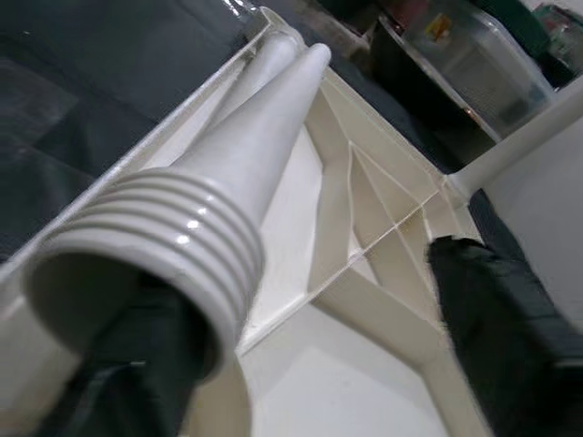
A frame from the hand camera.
Q: Depth to point (218, 347), please. (in centimeters) Say it as you would aloud.
A: Seven centimetres.
Q: Looking at this photo, what's the depth of point (511, 300)? (in centimeters) Say it as you would aloud.
A: Seven centimetres.
Q: How far is the loose leg located at (174, 247) from where the picture was taken? (in centimeters) Say it as you would aloud. Answer "null" if you can't see it.
A: Seven centimetres.
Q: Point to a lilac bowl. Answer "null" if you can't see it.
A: null
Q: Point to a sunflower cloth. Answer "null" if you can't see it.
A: null
